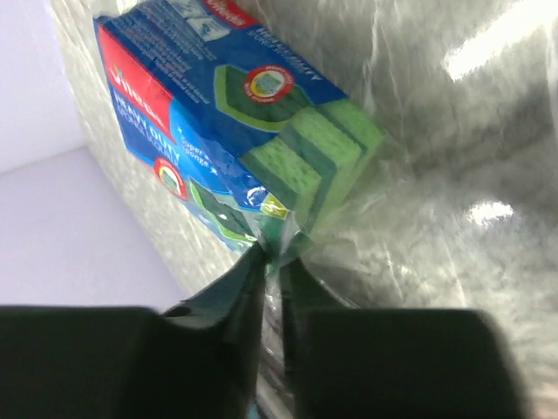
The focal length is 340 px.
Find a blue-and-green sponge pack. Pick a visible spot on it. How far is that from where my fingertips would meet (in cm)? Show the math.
Where the fingertips would meet: pixel (273, 250), depth ~ 14.9 cm
Blue-and-green sponge pack: pixel (245, 131), depth ~ 11.6 cm
Forward = object depth - fingertip depth = 11.6 - 14.9 = -3.3 cm
Right of the fingertips ~ -0.8 cm
Down from the fingertips ~ -4.4 cm
Straight-line distance = sqrt(forward**2 + right**2 + down**2) = sqrt((-3.3)**2 + (-0.8)**2 + (-4.4)**2) = 5.6 cm
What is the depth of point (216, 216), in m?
0.142
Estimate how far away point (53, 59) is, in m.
0.482
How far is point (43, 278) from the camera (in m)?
0.642
